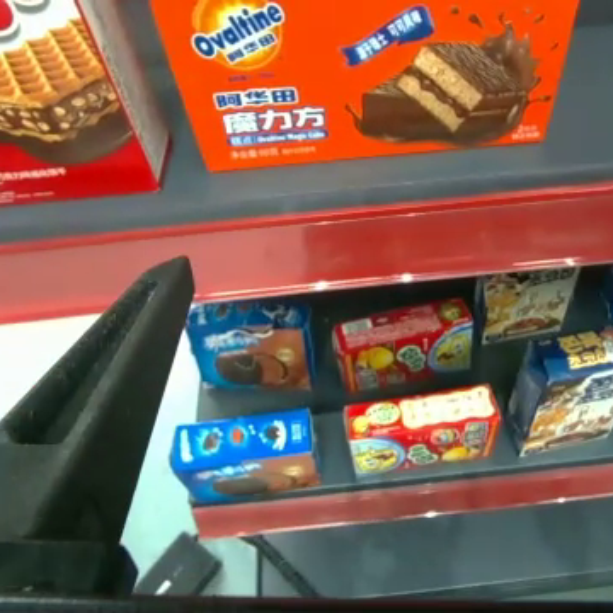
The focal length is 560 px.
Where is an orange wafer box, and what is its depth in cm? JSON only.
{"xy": [363, 77], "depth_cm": 26.8}
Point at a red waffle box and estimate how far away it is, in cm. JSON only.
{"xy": [12, 85], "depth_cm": 24.8}
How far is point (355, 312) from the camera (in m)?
0.685
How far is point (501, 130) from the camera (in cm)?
30.4
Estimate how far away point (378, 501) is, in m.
0.639
